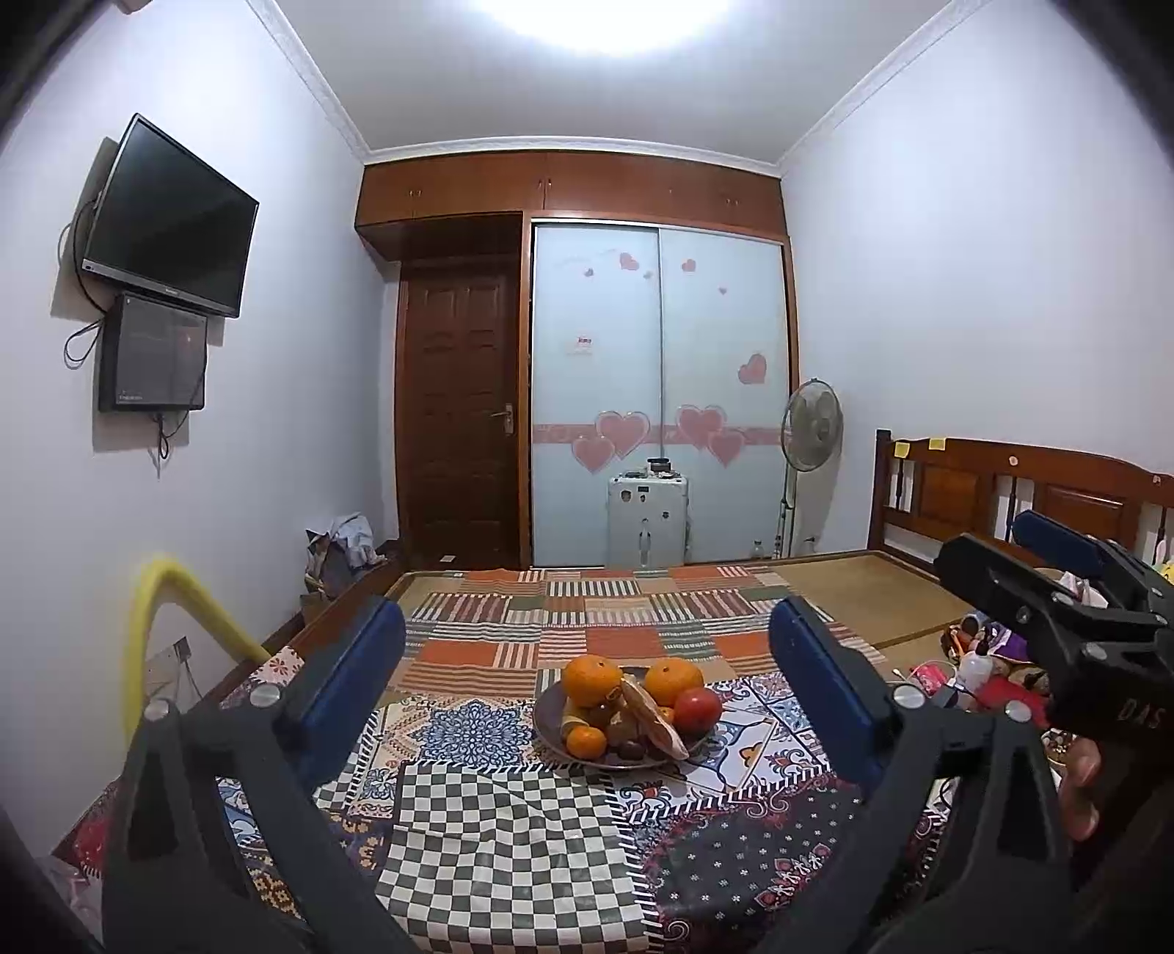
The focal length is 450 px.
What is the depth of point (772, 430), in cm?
241.0
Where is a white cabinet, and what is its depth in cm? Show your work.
Pixel: (648, 518)
Opposite edges: (608, 521), (686, 523)
Size in the image = sqrt((686 - 608)^2 + (523 - 521)^2) = 78 px
Actual size ≈ 35.8 cm
Distance = focal length * actual size / size in the image = 450 * 35.8 / 78 = 206.5 cm
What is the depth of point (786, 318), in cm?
235.8
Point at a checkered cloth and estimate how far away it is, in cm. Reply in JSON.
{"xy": [507, 830], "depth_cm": 28.3}
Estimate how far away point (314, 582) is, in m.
1.722
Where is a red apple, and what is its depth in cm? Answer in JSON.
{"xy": [698, 710], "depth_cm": 39.0}
